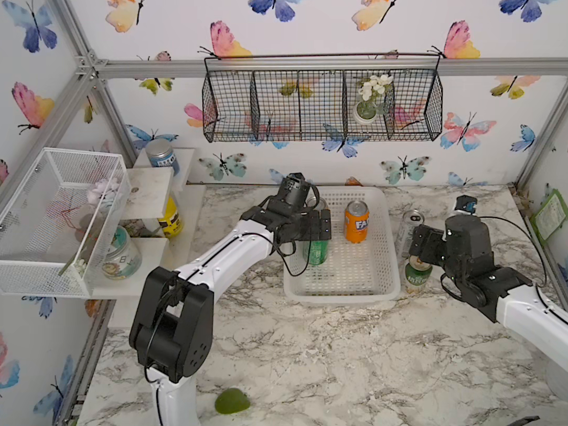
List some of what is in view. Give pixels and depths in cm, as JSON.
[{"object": "green lime fruit", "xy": [235, 398], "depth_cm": 82.1}, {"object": "white stepped shelf unit", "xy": [180, 185], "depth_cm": 102.1}, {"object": "white flower vase", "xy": [374, 92], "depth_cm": 90.8}, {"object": "green framed card", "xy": [554, 211], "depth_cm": 110.3}]
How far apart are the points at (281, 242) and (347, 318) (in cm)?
35.6
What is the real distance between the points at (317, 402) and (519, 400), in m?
0.429
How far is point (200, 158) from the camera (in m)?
1.197
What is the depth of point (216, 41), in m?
0.931
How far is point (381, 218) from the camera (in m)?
1.030
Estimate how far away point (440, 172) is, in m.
1.215
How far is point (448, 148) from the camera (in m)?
1.155
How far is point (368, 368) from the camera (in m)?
0.877
